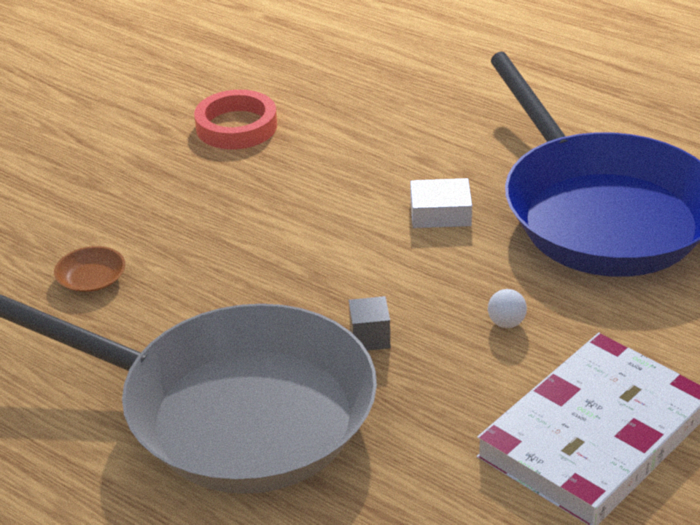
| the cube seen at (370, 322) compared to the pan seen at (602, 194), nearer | cube |
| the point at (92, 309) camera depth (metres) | 1.48 |
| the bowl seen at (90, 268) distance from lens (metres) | 1.53 |
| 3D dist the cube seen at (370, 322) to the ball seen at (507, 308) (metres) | 0.14 |
